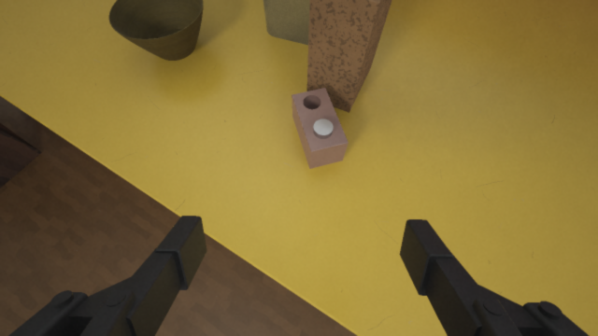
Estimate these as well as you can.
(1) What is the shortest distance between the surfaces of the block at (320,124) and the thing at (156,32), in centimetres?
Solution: about 15.1 cm
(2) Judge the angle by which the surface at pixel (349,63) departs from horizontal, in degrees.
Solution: about 90°
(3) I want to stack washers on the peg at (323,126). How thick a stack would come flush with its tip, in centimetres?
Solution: about 0.7 cm
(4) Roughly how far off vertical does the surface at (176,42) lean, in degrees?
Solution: about 26°
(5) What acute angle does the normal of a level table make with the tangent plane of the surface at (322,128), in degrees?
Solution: about 90°
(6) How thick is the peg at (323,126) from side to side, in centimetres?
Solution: about 1.9 cm
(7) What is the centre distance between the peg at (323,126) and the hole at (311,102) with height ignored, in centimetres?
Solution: about 3.8 cm
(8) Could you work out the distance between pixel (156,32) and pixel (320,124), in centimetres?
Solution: about 29.1 cm
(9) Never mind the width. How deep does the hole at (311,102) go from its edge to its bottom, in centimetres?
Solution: about 1.7 cm
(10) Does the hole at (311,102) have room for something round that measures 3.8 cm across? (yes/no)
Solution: no
